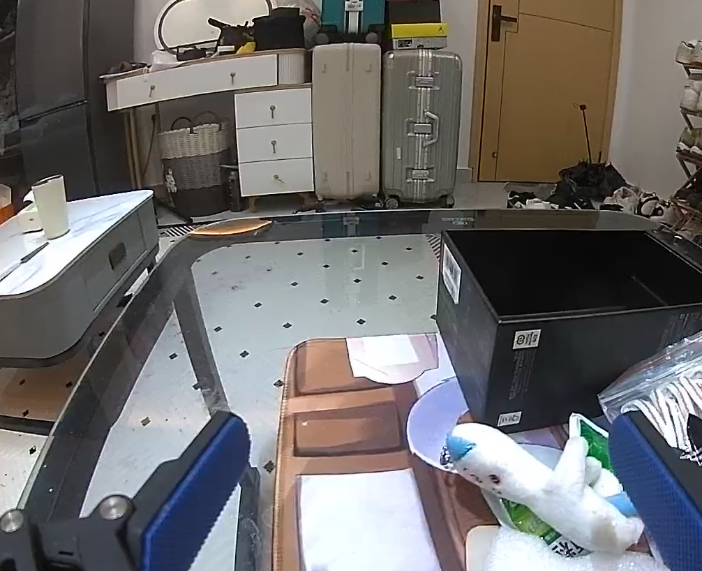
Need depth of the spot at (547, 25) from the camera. 1.91 m
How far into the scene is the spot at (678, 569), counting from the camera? 0.05 m
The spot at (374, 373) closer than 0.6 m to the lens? yes
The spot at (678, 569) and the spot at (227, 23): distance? 2.35 m
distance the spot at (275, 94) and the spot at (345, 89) 0.30 m
